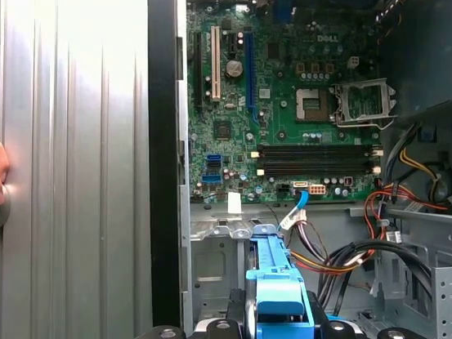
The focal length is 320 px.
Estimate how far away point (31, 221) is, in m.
0.383
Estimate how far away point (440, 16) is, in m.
0.302
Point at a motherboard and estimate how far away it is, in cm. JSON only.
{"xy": [284, 95], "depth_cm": 40.1}
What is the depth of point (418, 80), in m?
0.341
